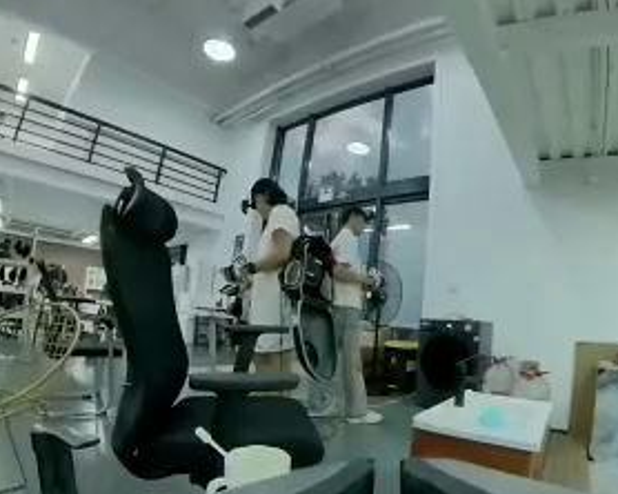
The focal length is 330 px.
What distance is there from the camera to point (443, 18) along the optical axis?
12.964ft

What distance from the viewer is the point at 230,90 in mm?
6439

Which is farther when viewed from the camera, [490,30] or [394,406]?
[394,406]

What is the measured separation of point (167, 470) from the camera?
0.708 metres

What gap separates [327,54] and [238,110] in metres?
1.990

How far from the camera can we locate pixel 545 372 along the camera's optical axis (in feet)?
7.670

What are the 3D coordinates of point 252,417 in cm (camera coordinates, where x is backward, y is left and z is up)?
(-91.5, 18.1, -48.6)

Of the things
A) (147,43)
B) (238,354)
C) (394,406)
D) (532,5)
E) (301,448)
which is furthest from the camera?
(147,43)

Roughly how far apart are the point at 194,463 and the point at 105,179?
553.3 centimetres

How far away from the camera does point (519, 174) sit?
3.210 meters

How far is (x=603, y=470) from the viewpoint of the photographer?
1.474 meters

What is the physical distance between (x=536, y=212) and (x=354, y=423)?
2777 millimetres

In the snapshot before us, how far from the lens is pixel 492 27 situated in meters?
1.574

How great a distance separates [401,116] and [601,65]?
337.0cm

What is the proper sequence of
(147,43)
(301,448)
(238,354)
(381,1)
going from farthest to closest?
1. (147,43)
2. (381,1)
3. (238,354)
4. (301,448)

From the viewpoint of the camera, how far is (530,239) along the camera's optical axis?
2986 millimetres

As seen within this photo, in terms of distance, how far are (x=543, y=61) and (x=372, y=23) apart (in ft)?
12.357

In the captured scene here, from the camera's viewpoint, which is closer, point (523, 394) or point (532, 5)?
point (532, 5)

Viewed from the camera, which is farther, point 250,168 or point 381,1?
point 250,168

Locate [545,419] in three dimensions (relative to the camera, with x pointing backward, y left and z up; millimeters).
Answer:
(-892, -819, -602)

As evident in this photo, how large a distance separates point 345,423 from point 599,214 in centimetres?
314.1

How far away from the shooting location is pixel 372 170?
4999mm

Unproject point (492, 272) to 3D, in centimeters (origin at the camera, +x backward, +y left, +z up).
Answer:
(-315.9, -190.1, -23.2)
